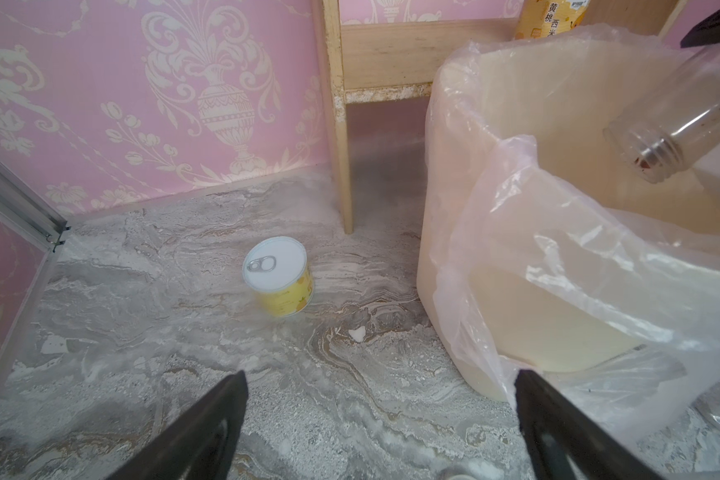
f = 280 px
Question: How far away from the viewer does the thin plastic liner sit?
Answer: 11.0cm

Question: Am I right that the yellow tin is wider than 4cm?
Answer: yes

Question: dist the yellow tin at [279, 277] to the thin plastic liner at [568, 223]?
Answer: 29.4cm

